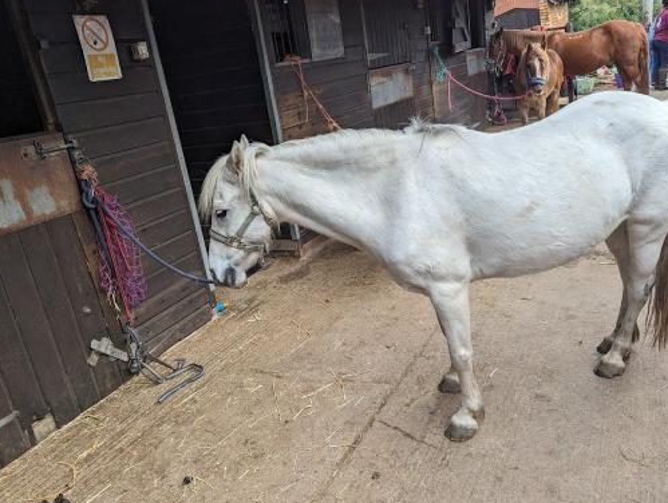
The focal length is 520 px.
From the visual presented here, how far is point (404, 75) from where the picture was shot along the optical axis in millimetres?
7165

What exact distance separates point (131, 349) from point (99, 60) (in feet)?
5.73

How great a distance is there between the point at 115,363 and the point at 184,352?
19.0 inches

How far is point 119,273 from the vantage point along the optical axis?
10.1 ft

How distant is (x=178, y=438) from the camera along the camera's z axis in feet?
8.62

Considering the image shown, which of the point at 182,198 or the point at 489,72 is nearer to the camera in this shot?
the point at 182,198

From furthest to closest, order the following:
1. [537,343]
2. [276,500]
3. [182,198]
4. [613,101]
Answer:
[182,198] → [537,343] → [613,101] → [276,500]

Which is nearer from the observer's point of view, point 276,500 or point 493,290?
point 276,500

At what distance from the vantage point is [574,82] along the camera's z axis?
1291 cm

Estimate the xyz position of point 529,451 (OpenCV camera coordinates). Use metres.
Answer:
(0.84, 0.86, 2.21)

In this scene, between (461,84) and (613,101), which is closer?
(613,101)

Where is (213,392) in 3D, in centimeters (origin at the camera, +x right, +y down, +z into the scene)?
(-71, 83, 300)

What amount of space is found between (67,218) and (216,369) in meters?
1.25

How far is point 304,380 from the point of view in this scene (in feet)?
9.86

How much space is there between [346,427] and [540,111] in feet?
26.1

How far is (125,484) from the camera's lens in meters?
2.34

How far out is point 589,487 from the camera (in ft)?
6.47

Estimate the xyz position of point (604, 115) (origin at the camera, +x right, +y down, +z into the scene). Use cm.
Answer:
(126, -63, 244)

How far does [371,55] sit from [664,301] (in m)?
4.73

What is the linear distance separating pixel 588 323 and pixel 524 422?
109 cm

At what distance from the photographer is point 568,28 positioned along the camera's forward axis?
1577 centimetres

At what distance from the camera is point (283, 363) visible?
3234mm

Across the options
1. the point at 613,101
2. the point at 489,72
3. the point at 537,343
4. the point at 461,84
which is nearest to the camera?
the point at 613,101
